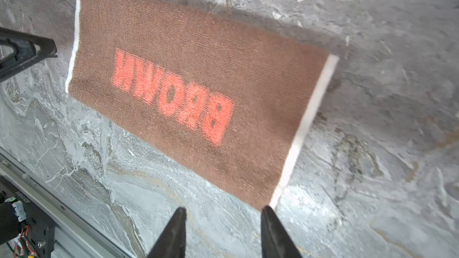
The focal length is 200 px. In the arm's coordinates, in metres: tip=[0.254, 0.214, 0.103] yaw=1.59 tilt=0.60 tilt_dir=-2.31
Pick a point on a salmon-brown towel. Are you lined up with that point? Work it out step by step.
Salmon-brown towel: pixel (215, 89)
Going straight down, the gripper lands at: (262, 165)
Gap right in the picture ≈ -0.039 m
Gap up in the picture ≈ 0.055 m
Picture right, in the arm's axes = (cos(yaw), sin(yaw)) = (cos(1.59), sin(1.59)) = (-0.019, 1.000)
Picture up, in the arm's axes = (-sin(yaw), cos(yaw)) = (-1.000, -0.019)
Move = gap right × picture right + gap up × picture up = -0.039 × (-0.019, 1.000) + 0.055 × (-1.000, -0.019) = (-0.054, -0.040) m
New position = tip + move = (0.254, 0.214) + (-0.054, -0.040) = (0.200, 0.174) m
Length of the move = √((-0.054)² + (-0.040)²) = 0.067 m
Lined up (within 0.02 m)? 0.067 ≥ 0.02, so no
